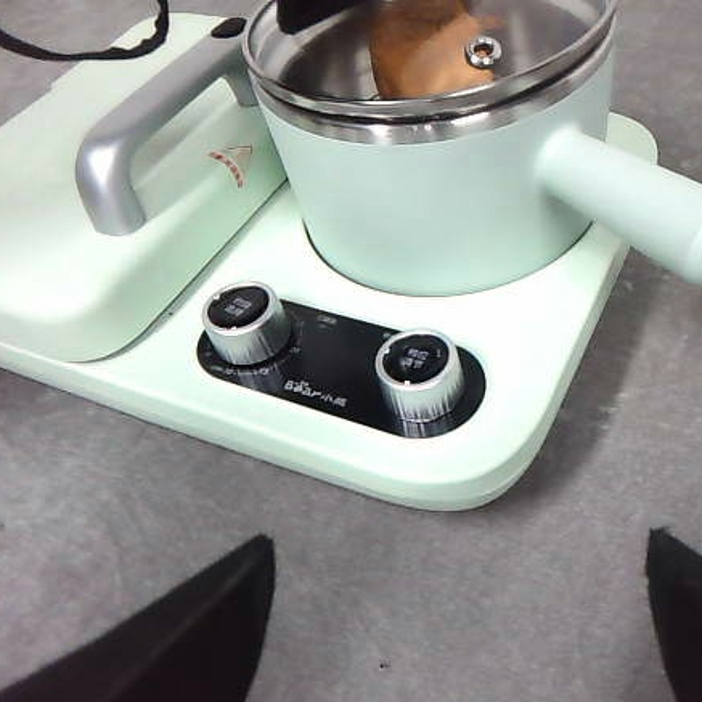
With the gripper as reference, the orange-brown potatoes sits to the left.
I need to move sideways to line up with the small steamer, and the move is 0.3 inches left.
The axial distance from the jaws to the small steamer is 7.4 inches.
